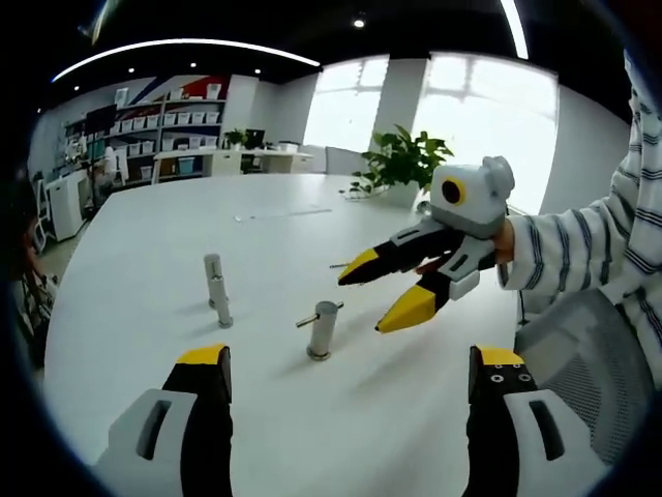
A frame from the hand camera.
Need depth of the spot at column 482, row 125 from the camera.
a) 1.88 metres
b) 3.82 metres
c) 0.92 metres
a) 1.88 metres

What depth does the camera see the spot at column 319, row 112 at?
a) 6.90 metres
b) 1.99 metres
c) 12.84 metres
d) 3.70 metres
d) 3.70 metres

Does the spot at column 325, row 442 lie farther from the camera than the spot at column 205, row 121?
a) No
b) Yes
a) No

Are the camera and the spot at column 433, row 99 separated by more than 1 metre?
a) No
b) Yes
b) Yes

How far from the camera would you say the spot at column 476, row 134 is?
a) 1.97 metres
b) 3.56 metres
c) 1.09 metres
d) 0.60 metres
a) 1.97 metres

